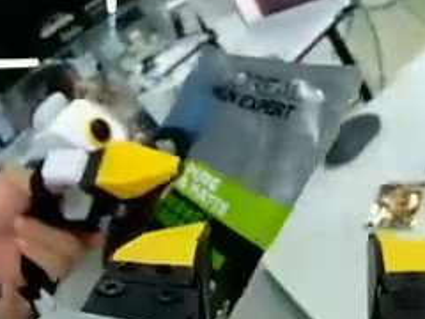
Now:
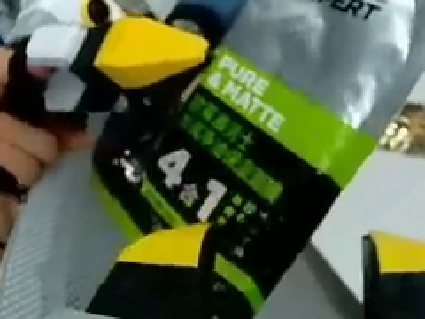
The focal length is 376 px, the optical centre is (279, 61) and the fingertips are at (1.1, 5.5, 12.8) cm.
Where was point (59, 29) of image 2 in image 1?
[67, 152]
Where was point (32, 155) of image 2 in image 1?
[62, 252]
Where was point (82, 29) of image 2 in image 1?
[85, 152]
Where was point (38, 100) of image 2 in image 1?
[57, 210]
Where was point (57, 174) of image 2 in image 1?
[80, 269]
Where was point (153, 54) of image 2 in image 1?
[139, 171]
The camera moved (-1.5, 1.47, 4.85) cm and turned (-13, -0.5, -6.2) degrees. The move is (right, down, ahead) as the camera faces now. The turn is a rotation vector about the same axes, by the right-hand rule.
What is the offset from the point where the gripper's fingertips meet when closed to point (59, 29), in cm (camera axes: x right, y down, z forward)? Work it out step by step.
In image 1: (67, 152)
Lens distortion: too large to triangulate
Estimated depth ~ 16.4 cm
Right of the camera ~ -11.0 cm
Down from the camera ~ -1.6 cm
Offset = (right, down, depth) - fingertips = (-11.0, -1.6, 16.4) - (1.1, 5.5, 12.8) = (-12.1, -7.1, 3.6) cm
Would closing now pinch that exact spot? no
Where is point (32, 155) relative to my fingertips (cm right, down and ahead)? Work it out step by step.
In image 1: (62, 252)
Lens distortion: too large to triangulate
Estimated depth ~ 18.6 cm
Right of the camera ~ -14.9 cm
Down from the camera ~ 5.7 cm
Offset = (right, down, depth) - fingertips = (-14.9, 5.7, 18.6) - (1.1, 5.5, 12.8) = (-16.0, 0.2, 5.8) cm
Would closing now pinch that exact spot? no
